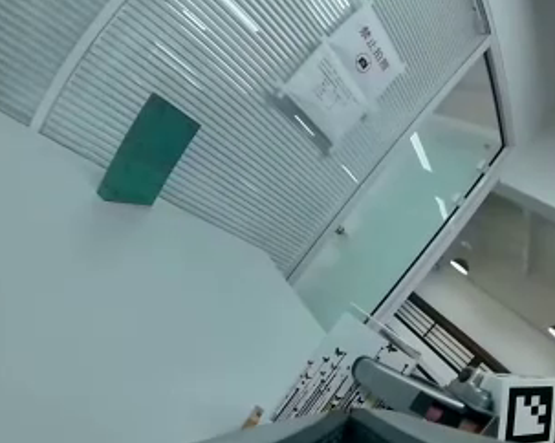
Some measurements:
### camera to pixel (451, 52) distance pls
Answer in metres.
1.109 m

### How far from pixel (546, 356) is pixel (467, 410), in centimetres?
562.0 cm

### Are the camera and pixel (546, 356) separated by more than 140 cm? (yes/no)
yes

